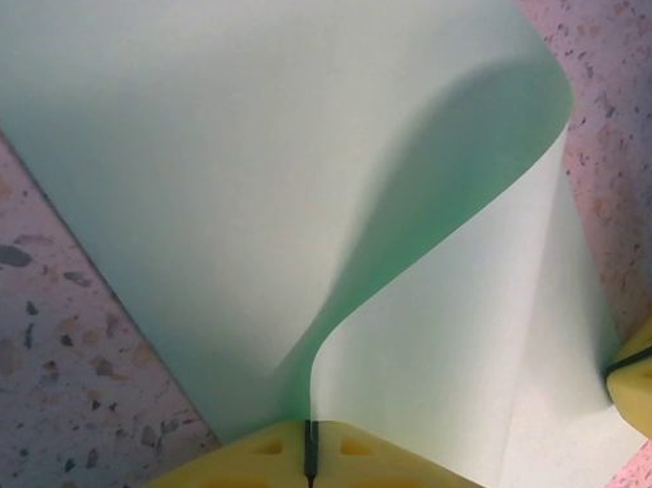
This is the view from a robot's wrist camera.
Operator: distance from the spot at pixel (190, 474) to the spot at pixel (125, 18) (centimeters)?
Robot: 6.6cm
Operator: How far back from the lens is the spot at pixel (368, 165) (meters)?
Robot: 0.095m
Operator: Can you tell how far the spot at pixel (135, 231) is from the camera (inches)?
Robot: 3.1in
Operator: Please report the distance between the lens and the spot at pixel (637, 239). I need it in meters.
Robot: 0.133m
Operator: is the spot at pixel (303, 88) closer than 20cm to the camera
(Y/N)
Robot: Y
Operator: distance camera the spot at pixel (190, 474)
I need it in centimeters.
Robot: 6.8cm
